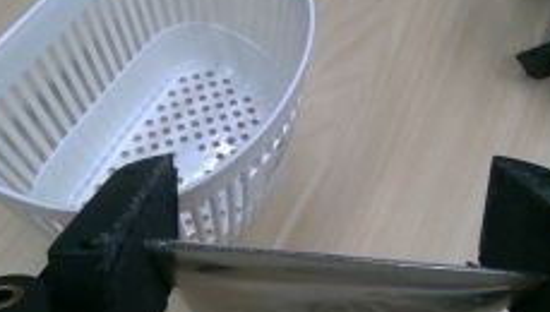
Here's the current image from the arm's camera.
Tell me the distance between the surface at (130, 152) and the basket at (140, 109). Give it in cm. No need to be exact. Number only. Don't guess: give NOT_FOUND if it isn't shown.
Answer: 3
